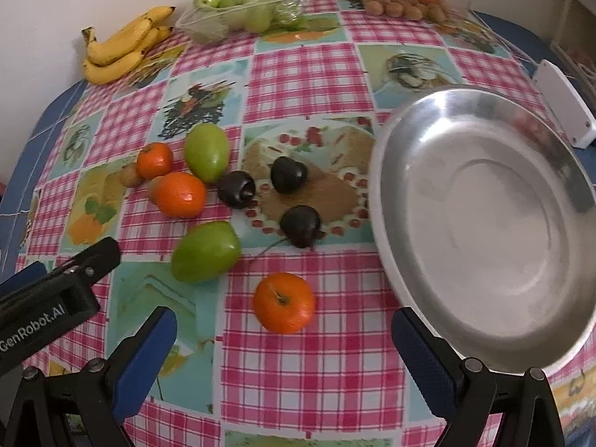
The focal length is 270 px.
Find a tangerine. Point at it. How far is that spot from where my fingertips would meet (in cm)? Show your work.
Where the fingertips would meet: at (284, 307), depth ≈ 12.9 cm
Tangerine: at (284, 301), depth ≈ 14.4 cm
Forward = object depth - fingertip depth = 14.4 - 12.9 = 1.5 cm
Right of the fingertips ≈ 0.0 cm
Down from the fingertips ≈ 0.0 cm
Straight-line distance = √(forward² + right² + down²) = √(1.5² + 0.0² + 0.0²) = 1.5 cm
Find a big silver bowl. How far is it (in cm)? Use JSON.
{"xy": [488, 225], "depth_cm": 15.4}
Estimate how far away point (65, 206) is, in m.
0.27
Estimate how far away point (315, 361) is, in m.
0.15
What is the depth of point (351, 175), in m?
0.19
